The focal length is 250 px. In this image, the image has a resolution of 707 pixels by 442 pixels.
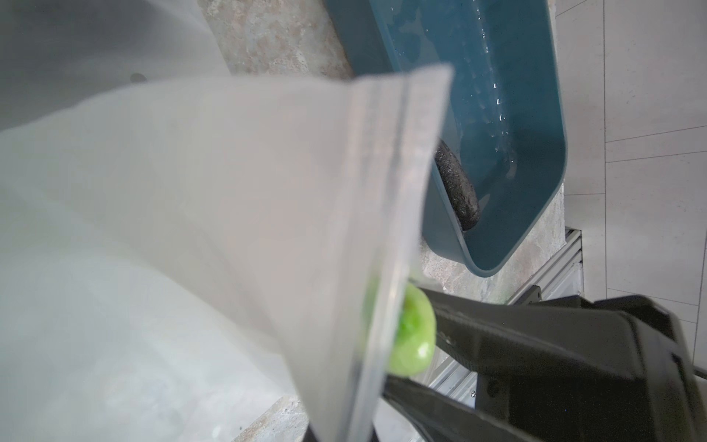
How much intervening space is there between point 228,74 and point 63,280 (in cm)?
16.8

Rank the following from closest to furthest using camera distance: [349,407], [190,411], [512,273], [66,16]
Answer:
[349,407] < [66,16] < [190,411] < [512,273]

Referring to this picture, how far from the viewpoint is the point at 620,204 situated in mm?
499

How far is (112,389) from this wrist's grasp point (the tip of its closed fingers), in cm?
18.3

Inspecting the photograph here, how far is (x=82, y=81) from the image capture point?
0.149m

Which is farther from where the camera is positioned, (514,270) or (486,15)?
(514,270)

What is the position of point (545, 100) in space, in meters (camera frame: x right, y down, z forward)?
(0.257, -0.157, 0.314)

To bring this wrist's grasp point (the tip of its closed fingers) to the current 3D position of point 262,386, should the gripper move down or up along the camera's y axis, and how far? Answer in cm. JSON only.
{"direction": "down", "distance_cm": 8.1}

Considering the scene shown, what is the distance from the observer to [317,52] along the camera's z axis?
22.1cm

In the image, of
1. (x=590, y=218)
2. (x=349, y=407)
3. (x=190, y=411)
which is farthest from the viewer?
(x=590, y=218)

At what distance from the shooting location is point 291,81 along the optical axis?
0.211m

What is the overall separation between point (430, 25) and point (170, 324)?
38.0 cm

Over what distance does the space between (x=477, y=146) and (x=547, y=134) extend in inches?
3.38

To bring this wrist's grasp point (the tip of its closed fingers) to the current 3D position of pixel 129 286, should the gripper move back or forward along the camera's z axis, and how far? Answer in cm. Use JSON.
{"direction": "forward", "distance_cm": 7.3}

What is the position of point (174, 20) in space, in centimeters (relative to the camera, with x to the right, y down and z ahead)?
(-11.5, -13.5, 16.8)

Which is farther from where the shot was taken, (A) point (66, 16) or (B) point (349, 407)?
(A) point (66, 16)

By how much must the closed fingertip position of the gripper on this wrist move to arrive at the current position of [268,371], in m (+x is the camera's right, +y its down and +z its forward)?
(-0.068, 0.068, 0.128)

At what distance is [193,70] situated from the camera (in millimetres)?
176

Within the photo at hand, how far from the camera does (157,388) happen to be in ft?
0.599

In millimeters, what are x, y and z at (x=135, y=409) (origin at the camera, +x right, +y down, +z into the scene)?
(-150, 120, 177)

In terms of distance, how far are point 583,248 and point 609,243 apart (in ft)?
0.151

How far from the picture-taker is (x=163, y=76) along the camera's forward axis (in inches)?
6.59

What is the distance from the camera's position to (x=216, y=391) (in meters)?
0.204

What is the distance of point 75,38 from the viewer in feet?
0.479

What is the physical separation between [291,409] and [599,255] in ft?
2.339

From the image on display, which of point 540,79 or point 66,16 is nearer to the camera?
point 66,16

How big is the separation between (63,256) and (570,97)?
0.759 m
